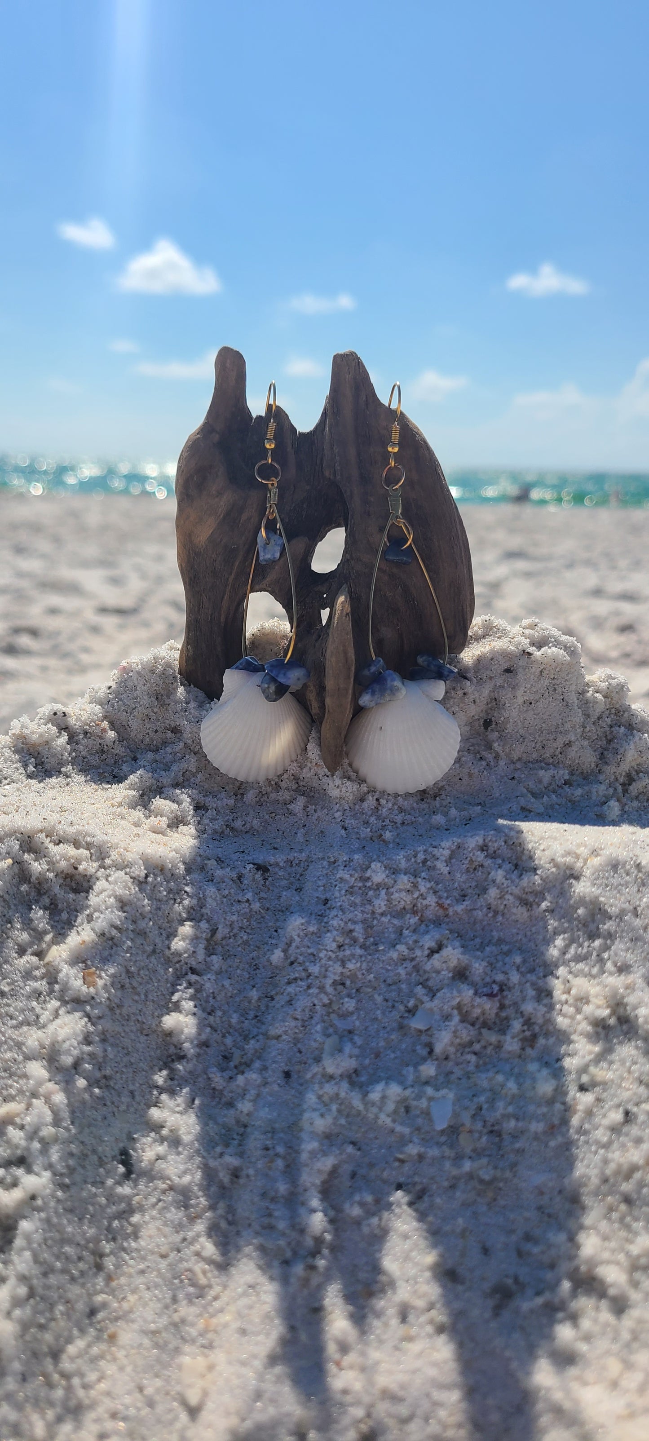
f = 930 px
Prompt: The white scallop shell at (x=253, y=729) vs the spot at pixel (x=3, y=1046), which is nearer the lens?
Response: the spot at pixel (x=3, y=1046)

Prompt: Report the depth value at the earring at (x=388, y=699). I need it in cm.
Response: approx. 19.3 cm

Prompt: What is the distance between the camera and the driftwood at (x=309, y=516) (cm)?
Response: approx. 21.6 cm

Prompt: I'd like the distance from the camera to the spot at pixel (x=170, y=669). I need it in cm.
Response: approx. 22.8 cm

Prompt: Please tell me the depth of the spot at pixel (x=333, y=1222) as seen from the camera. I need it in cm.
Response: approx. 12.9 cm

